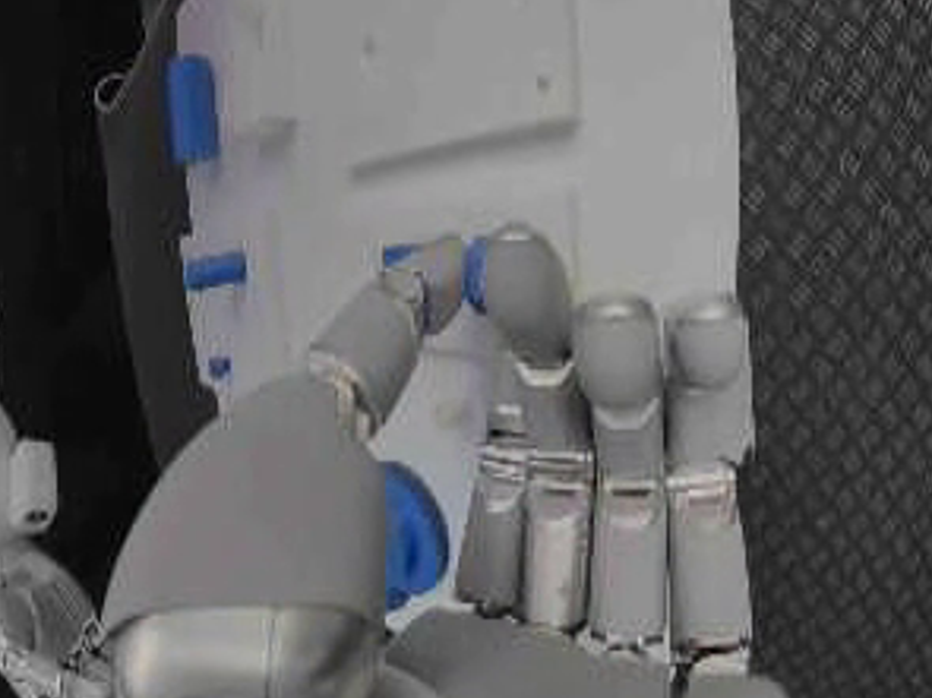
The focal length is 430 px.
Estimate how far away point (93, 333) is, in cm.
56.9
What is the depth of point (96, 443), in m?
0.601
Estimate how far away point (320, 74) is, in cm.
18.9
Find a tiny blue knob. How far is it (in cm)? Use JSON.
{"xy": [191, 80], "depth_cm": 23.7}
